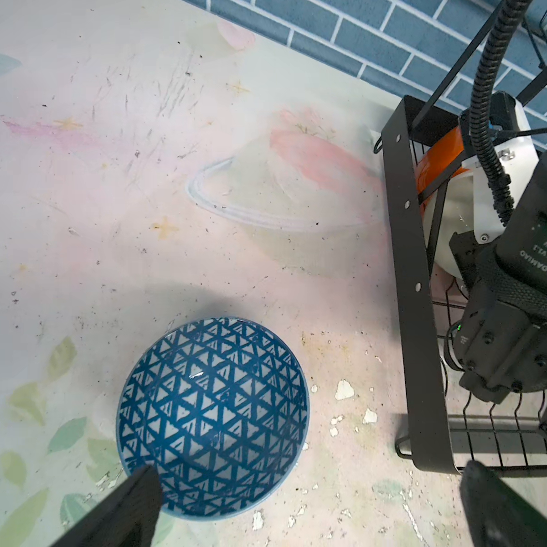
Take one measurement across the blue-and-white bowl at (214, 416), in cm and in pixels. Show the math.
Physical size ≈ 11.6 cm
Edge pixels: (149, 348), (279, 486)
Size in pixels = √((279 - 149)² + (486 - 348)²) = 190 px
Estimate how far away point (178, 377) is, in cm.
23.1
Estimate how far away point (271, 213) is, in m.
0.346
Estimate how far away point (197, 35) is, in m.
0.403
